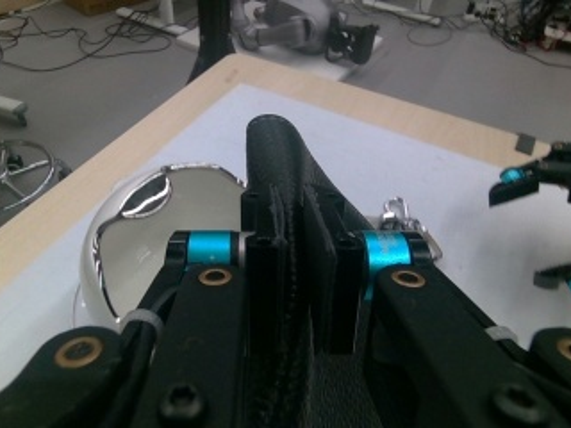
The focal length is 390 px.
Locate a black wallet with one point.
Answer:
(282,205)

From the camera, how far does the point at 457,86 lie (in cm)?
187.0

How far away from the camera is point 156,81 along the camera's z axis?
1689 millimetres

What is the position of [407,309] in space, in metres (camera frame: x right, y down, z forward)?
(0.020, 0.016, 0.067)

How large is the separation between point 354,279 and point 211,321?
0.04 m

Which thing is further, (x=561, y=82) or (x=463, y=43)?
(x=463, y=43)

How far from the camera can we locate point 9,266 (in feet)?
1.09

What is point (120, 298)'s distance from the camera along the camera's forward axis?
21.8cm

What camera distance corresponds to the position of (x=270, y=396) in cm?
9.1

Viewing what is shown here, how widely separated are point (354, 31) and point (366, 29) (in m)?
0.06

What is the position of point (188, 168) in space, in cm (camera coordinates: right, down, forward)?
(-6.2, -2.9, 24.1)

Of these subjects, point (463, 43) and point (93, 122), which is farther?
point (463, 43)

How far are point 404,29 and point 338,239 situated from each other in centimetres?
253.4

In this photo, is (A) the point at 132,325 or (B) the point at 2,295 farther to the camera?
(B) the point at 2,295

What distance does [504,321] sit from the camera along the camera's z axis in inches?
13.01

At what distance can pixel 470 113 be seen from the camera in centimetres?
171.8

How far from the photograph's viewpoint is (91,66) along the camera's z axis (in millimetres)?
1733

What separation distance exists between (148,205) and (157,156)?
219mm
